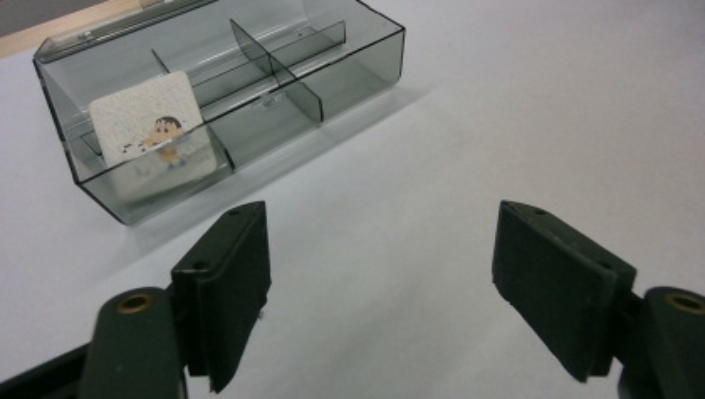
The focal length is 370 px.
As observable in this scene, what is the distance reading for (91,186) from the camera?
0.161 meters

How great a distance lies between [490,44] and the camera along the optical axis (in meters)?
0.274

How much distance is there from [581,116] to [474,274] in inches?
5.30

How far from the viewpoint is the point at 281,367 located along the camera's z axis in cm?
14.6

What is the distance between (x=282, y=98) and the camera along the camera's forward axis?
0.186m

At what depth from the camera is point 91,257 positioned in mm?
181

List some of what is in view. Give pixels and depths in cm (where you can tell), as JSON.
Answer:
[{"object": "clear grey box", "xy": [224, 91]}, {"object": "small picture card", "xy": [151, 131], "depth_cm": 19.3}]

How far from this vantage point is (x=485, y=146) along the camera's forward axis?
0.212m

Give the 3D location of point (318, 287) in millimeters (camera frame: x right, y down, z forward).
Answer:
(-16, 40, 166)

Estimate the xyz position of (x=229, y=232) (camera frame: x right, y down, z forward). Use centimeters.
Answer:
(-2.8, 0.7, 8.1)

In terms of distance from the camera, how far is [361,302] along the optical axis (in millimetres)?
161

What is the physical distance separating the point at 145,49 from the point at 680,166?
0.336 meters

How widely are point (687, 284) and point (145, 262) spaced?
250mm

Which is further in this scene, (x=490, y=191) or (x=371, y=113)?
(x=371, y=113)

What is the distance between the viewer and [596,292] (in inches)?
2.59

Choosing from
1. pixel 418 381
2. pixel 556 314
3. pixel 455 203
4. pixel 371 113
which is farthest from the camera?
pixel 371 113

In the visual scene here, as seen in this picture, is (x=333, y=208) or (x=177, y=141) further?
(x=333, y=208)

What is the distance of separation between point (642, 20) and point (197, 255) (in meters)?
0.368
